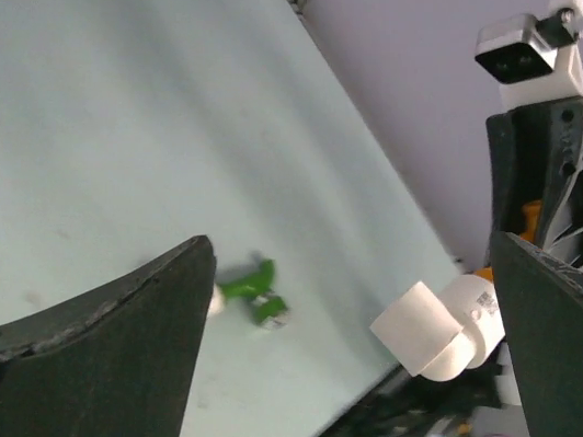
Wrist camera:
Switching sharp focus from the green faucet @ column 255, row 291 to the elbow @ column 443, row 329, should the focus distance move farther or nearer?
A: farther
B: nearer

B

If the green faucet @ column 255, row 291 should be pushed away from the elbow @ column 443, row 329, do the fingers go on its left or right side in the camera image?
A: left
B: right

B

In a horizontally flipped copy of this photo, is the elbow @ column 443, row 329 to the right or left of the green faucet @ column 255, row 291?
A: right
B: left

B

